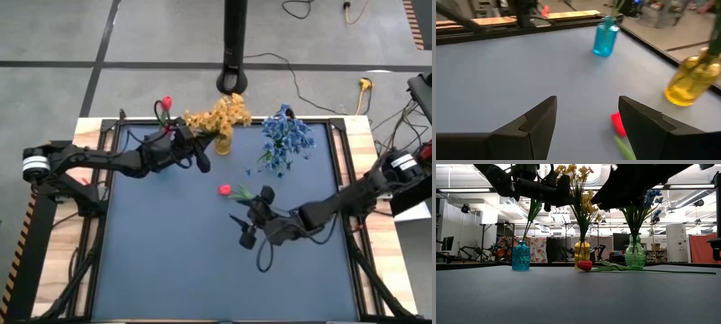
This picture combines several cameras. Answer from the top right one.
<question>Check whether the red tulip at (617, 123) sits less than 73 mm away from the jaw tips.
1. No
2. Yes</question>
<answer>1.</answer>
